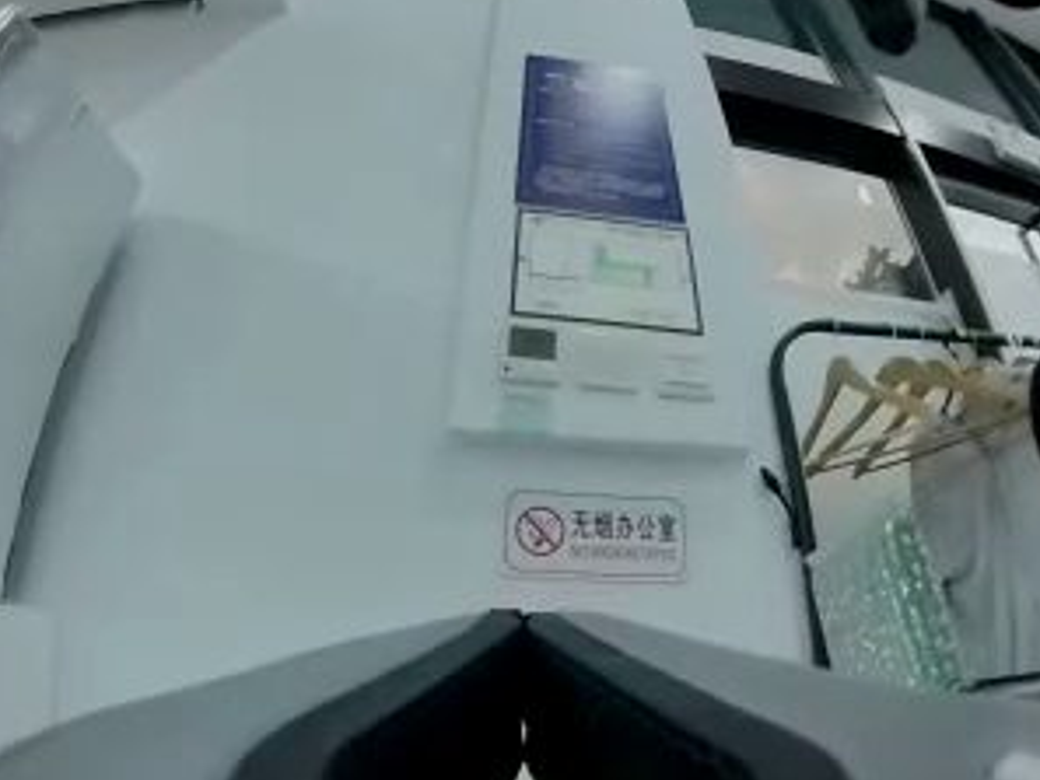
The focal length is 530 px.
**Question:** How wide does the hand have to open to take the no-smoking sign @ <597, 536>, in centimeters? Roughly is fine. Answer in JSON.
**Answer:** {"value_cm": 12}

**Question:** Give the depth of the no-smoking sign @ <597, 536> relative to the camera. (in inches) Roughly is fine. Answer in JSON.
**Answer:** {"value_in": 27}

